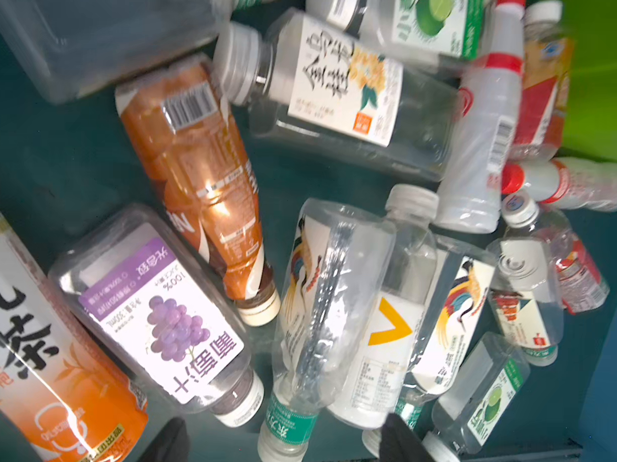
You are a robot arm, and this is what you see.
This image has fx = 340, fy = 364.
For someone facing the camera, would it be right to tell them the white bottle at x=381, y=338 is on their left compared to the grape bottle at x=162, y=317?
yes
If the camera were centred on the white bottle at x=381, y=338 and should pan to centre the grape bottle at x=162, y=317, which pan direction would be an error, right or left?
right
